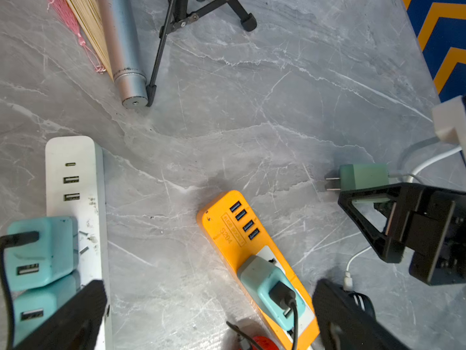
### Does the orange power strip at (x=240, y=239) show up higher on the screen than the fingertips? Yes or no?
yes

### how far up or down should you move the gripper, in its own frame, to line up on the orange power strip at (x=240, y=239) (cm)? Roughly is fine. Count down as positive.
6

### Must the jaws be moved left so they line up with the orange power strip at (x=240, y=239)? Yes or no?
no

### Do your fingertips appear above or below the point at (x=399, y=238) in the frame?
below

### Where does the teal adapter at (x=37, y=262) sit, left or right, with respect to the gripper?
left

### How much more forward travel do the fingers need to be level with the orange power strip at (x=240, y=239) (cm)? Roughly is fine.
10

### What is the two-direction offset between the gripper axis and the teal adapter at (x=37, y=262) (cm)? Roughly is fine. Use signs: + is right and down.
(-11, 2)

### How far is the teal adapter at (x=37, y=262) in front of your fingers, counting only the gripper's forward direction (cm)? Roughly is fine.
3

